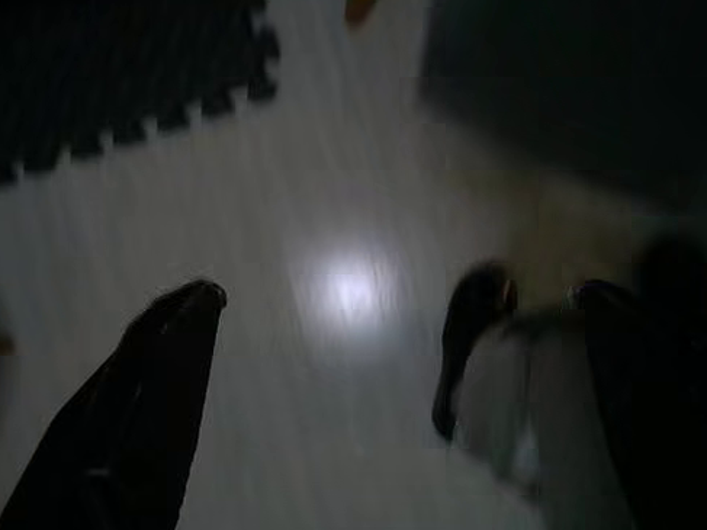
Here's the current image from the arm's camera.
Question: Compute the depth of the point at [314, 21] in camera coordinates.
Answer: 0.621 m

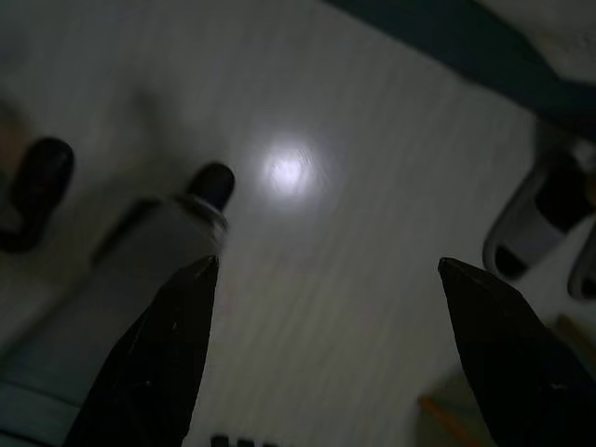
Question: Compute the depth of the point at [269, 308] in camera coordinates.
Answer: 0.706 m

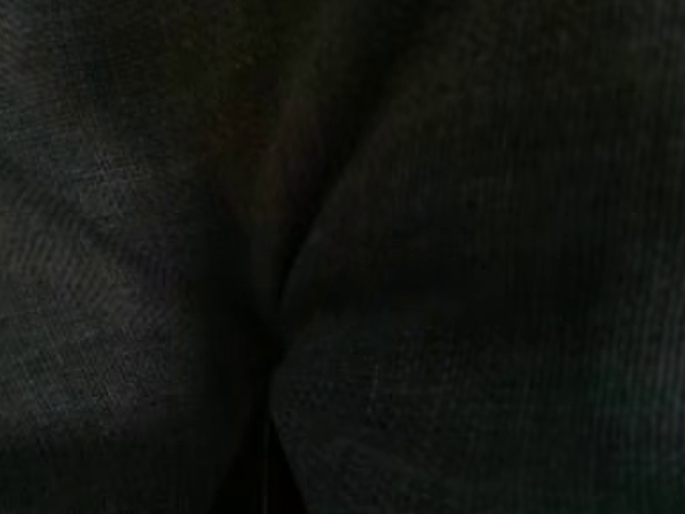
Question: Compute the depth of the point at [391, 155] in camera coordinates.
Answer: 0.061 m

